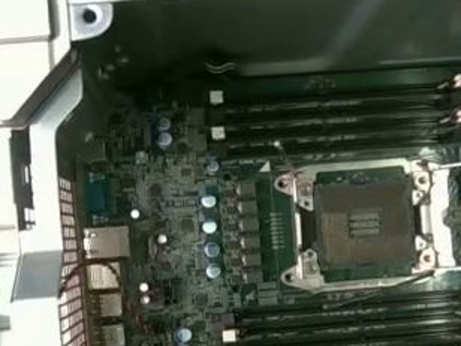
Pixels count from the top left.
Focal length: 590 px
**What is the true 3D distance from the motherboard near (340, 265) to the square processor socket near (362, 220)?**
Around 0.030 metres.

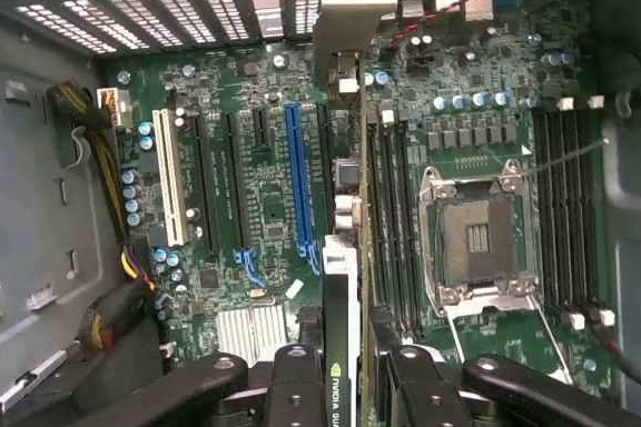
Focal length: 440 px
**What is the true 3D distance from the motherboard near (244, 165) to the square processor socket near (476, 228)?**
Around 0.161 metres.

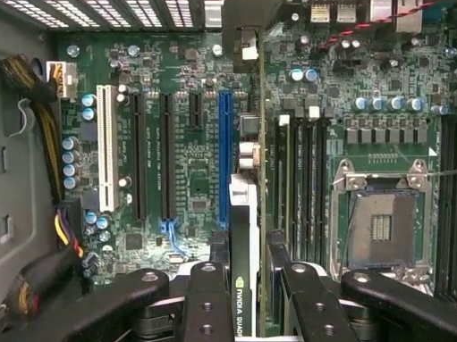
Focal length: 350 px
**What is the true 3D distance from the square processor socket near (382, 237) to the motherboard near (161, 120)?**
Around 0.184 metres.

